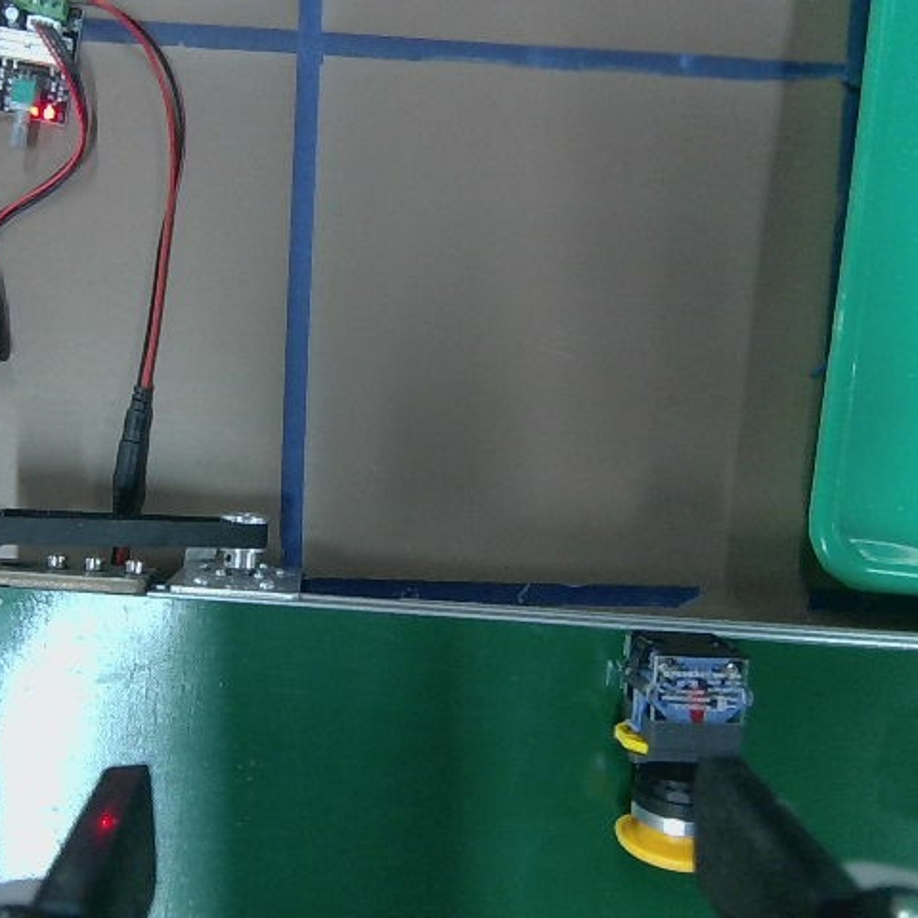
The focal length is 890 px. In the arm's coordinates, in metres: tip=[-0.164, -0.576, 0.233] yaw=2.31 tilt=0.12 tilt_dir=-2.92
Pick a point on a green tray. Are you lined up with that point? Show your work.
Green tray: at (884, 473)
Spot straight below the gripper: (359, 617)
Gap right in the image ~ 0.244 m
Gap up in the image ~ 0.046 m
Image right, in the arm's axes = (cos(yaw), sin(yaw)) = (cos(2.31), sin(2.31)) = (-0.674, 0.739)
Image up, in the arm's axes = (-sin(yaw), cos(yaw)) = (-0.739, -0.674)
Move = gap right * image right + gap up * image up = 0.244 * (-0.674, 0.739) + 0.046 * (-0.739, -0.674) = (-0.198, 0.149) m
Goal = tip + move = (-0.164, -0.576) + (-0.198, 0.149) = (-0.362, -0.427) m
Distance to move = sqrt((-0.198)**2 + 0.149**2) = 0.248 m
Lined up (within 0.02 m)? 0.248 >= 0.02, so no
